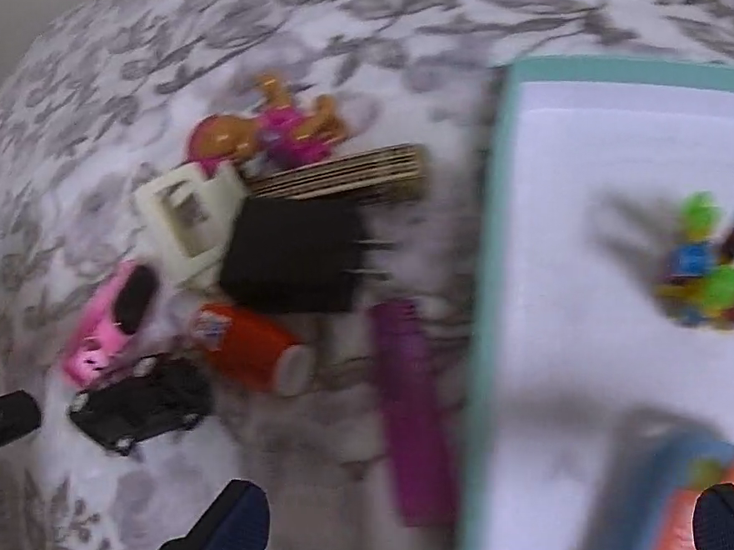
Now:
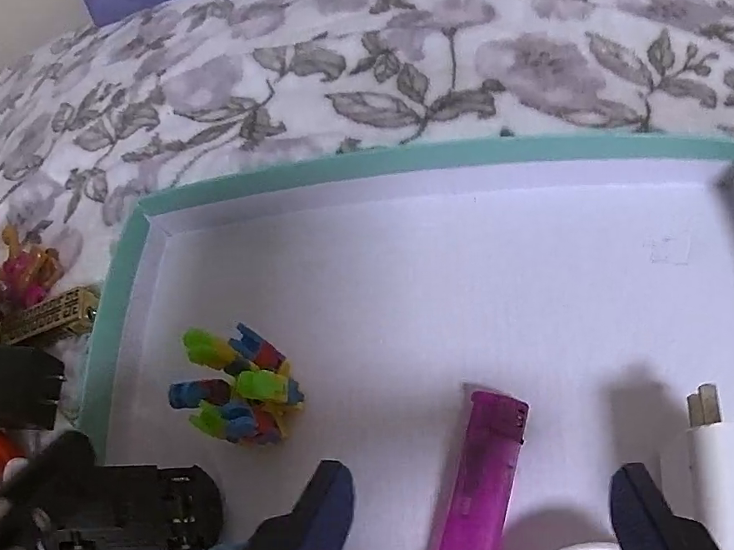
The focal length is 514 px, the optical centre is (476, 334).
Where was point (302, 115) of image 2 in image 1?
[649, 28]
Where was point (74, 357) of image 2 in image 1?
[389, 226]
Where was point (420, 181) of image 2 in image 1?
out of view
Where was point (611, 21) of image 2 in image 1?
out of view
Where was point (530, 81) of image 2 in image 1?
out of view
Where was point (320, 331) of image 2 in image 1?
out of view
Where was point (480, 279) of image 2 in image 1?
out of view
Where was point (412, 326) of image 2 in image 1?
out of view
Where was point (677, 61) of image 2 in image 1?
out of view
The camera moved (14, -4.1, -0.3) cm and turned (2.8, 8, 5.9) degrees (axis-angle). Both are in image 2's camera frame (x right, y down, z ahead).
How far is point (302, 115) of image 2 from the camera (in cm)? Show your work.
Same point in image 1: (649, 28)
Lens distortion: too large to triangulate
Depth by eye ≈ 25.4 cm
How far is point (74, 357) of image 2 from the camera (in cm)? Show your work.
Same point in image 1: (389, 226)
Lens distortion: too large to triangulate
Depth by eye ≈ 20.6 cm
